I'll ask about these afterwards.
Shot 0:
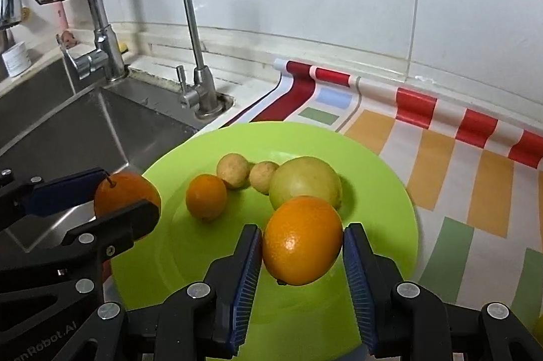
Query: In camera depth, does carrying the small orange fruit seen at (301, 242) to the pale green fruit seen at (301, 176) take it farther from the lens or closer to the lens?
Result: Farther.
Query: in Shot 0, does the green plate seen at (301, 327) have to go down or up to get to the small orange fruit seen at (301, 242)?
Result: Up.
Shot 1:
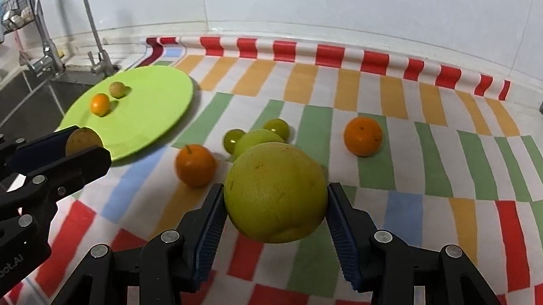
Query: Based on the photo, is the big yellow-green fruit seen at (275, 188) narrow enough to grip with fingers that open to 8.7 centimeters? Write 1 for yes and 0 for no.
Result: 1
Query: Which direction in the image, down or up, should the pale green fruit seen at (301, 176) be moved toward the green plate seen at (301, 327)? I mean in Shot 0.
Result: Down.
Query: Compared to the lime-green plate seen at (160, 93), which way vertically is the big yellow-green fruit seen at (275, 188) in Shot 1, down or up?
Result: Down.
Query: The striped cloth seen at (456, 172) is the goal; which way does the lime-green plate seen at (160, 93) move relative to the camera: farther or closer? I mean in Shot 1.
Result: Closer.
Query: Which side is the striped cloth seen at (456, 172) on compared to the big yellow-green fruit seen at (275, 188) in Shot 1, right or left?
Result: Right.
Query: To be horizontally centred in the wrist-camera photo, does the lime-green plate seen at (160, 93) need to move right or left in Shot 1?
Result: Right.
